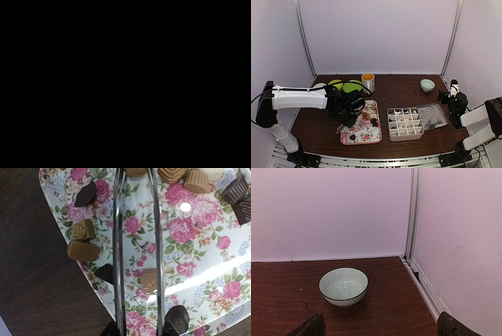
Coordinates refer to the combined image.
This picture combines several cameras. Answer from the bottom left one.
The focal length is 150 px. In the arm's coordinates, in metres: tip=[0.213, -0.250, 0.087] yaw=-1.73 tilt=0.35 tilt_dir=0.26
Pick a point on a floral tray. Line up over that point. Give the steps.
Floral tray: pixel (201, 254)
Going straight down, the gripper lands at: (148, 293)
Gap right in the picture ≈ 0.055 m
Gap up in the picture ≈ 0.041 m
Picture right, in the arm's axes = (cos(yaw), sin(yaw)) = (cos(-1.73), sin(-1.73)) = (-0.159, -0.987)
Picture up, in the arm's axes = (-sin(yaw), cos(yaw)) = (0.987, -0.159)
Move = gap right × picture right + gap up × picture up = 0.055 × (-0.159, -0.987) + 0.041 × (0.987, -0.159) = (0.032, -0.061) m
New position = tip + move = (0.213, -0.250) + (0.032, -0.061) = (0.245, -0.311) m
Length of the move = √(0.032² + (-0.061)²) = 0.069 m
Lined up to begin with (within 0.02 m)? 0.069 ≥ 0.02, so no
